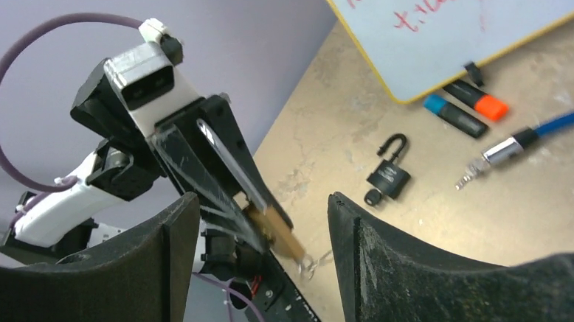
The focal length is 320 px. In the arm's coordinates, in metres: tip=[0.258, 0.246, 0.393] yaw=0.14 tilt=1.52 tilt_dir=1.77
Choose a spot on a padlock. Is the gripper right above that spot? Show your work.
Padlock: at (390, 177)
Going straight down, the gripper lands at: (508, 305)
Gap right in the picture ≈ -0.085 m
Gap up in the picture ≈ 0.198 m
Picture right, in the arm's axes = (cos(yaw), sin(yaw)) = (cos(0.14), sin(0.14)) = (0.990, 0.140)
Picture up, in the arm's axes = (-sin(yaw), cos(yaw)) = (-0.140, 0.990)
Move = gap right × picture right + gap up × picture up = -0.085 × (0.990, 0.140) + 0.198 × (-0.140, 0.990) = (-0.112, 0.184) m
Goal = tip + move = (0.258, 0.246) + (-0.112, 0.184) = (0.146, 0.430) m
Distance to move = √((-0.112)² + 0.184²) = 0.215 m
Lined up (within 0.02 m)? 0.215 ≥ 0.02, so no
